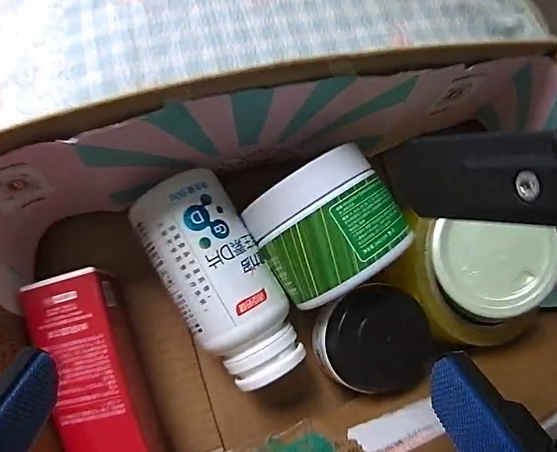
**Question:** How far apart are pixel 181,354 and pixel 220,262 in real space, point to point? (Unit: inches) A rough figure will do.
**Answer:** 3 inches

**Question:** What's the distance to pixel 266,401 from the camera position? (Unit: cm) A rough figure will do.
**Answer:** 22 centimetres

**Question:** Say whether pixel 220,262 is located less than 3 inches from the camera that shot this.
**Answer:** no

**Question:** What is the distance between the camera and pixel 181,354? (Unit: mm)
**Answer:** 224 millimetres

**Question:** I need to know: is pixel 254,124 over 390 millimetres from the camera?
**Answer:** no

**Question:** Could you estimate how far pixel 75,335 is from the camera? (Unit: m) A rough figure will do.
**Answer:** 0.18 metres

